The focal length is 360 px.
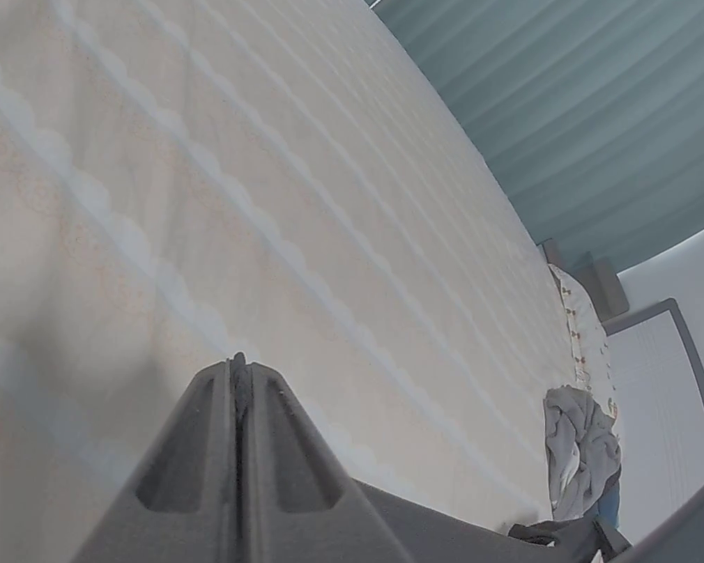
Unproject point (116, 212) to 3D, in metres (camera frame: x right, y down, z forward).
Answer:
(-0.108, -0.028, 0.141)

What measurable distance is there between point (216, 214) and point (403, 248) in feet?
0.75

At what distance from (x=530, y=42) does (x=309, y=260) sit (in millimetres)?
1409

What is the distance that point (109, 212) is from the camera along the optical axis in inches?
5.42

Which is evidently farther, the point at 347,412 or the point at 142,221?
the point at 347,412

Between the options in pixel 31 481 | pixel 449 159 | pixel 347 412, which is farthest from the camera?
pixel 449 159

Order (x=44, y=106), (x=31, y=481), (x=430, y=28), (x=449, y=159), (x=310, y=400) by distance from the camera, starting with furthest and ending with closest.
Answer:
(x=430, y=28)
(x=449, y=159)
(x=310, y=400)
(x=44, y=106)
(x=31, y=481)

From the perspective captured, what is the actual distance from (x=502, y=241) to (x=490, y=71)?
804 mm

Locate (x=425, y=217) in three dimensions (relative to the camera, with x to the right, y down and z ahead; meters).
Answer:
(0.094, -0.077, 0.466)

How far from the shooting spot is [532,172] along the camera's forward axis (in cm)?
149.7

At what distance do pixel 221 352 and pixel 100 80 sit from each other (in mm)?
165

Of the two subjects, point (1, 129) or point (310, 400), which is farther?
point (310, 400)

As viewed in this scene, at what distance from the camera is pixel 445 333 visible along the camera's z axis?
1.308ft

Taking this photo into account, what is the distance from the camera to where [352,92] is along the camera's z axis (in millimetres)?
437

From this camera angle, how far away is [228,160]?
0.21 meters

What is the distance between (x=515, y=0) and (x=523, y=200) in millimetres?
824

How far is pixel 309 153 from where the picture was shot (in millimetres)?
295

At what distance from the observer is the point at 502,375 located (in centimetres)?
51.9

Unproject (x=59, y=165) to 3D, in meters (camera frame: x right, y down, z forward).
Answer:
(-0.128, -0.047, 0.119)

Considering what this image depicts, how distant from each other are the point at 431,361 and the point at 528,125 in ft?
4.48

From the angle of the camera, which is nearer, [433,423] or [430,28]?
[433,423]

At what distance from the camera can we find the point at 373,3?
3.658 ft

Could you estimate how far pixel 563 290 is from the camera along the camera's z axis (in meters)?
1.39
